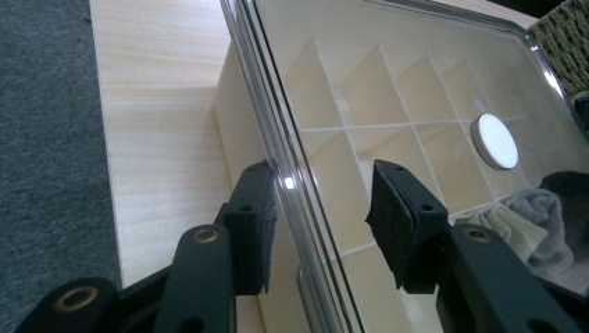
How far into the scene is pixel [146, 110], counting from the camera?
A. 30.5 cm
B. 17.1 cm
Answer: B
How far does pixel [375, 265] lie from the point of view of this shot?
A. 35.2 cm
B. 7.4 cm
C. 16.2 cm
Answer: C
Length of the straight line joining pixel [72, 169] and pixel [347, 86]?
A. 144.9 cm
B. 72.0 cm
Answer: B
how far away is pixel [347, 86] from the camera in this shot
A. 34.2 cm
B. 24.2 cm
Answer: B
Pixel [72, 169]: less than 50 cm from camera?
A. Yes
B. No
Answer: B
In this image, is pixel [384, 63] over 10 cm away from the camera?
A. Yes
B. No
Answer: A
